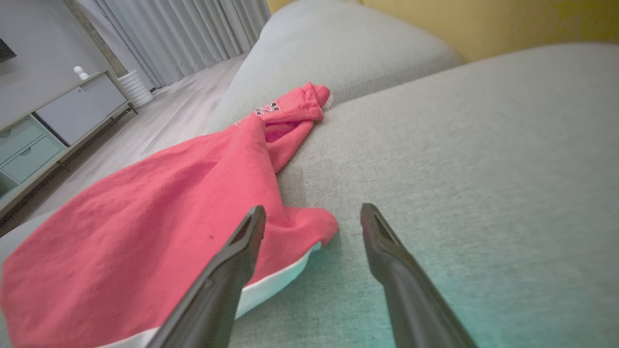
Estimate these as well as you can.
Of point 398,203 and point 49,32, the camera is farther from point 49,32.
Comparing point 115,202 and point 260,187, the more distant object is point 115,202.
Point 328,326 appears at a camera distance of 12 centimeters.
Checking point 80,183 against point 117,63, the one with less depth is point 80,183.
